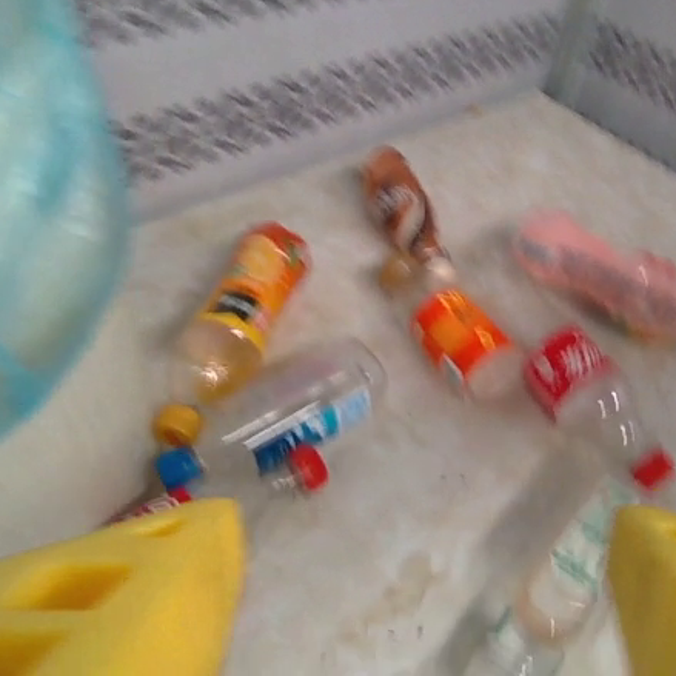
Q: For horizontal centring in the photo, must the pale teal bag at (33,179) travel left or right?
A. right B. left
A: A.
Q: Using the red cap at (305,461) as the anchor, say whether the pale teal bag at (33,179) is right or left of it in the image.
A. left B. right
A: A.
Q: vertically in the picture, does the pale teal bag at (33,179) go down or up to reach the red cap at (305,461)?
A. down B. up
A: A.
